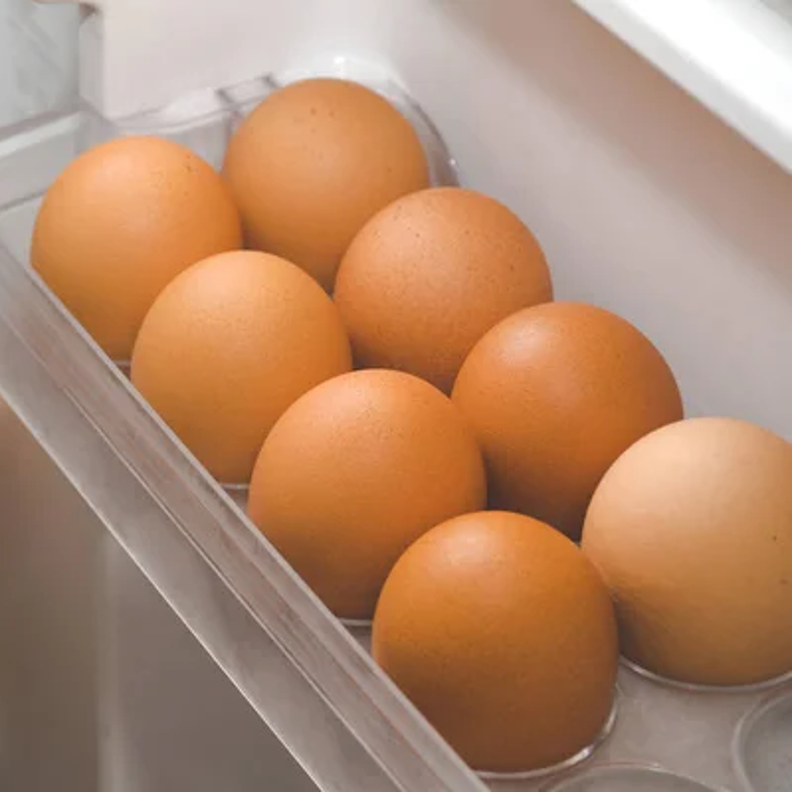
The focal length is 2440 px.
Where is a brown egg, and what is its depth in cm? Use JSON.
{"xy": [501, 640], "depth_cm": 43.7}
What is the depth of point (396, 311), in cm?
50.1
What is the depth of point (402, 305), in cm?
50.0
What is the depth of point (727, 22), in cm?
47.3
